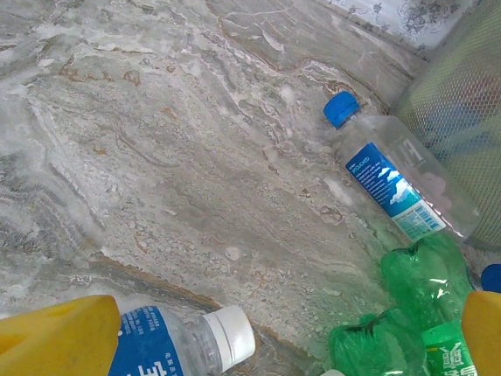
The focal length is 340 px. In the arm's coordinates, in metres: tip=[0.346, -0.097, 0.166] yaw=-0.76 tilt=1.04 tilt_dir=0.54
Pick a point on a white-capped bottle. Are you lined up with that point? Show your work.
White-capped bottle: pixel (179, 348)
Going straight down, the gripper lands at: (208, 346)
Gap right in the image: about -0.016 m
Gap up in the image: about -0.003 m
Image right, in the arm's axes = (cos(yaw), sin(yaw)) = (cos(-0.76), sin(-0.76)) = (0.725, -0.689)
Image up, in the arm's axes = (-sin(yaw), cos(yaw)) = (0.689, 0.725)
Move = gap right * image right + gap up * image up = -0.016 * (0.725, -0.689) + (-0.003) * (0.689, 0.725) = (-0.014, 0.009) m
Target = tip + move = (0.346, -0.097) + (-0.014, 0.009) = (0.332, -0.088) m
Length of the move = sqrt((-0.014)^2 + 0.009^2) = 0.017 m
Lined up (within 0.02 m)? 0.017 < 0.02, so yes
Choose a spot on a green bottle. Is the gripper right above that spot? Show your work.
Green bottle: pixel (411, 288)
Going straight down, the gripper lands at: (208, 346)
Gap right in the image: about 0.145 m
Gap up in the image: about 0.044 m
Image right, in the arm's axes = (cos(yaw), sin(yaw)) = (cos(-0.76), sin(-0.76)) = (0.725, -0.689)
Image up, in the arm's axes = (-sin(yaw), cos(yaw)) = (0.689, 0.725)
Move = gap right * image right + gap up * image up = 0.145 * (0.725, -0.689) + 0.044 * (0.689, 0.725) = (0.135, -0.068) m
Target = tip + move = (0.346, -0.097) + (0.135, -0.068) = (0.481, -0.165) m
Length of the move = sqrt(0.135^2 + (-0.068)^2) = 0.151 m
Lined up (within 0.02 m)? 0.151 >= 0.02, so no
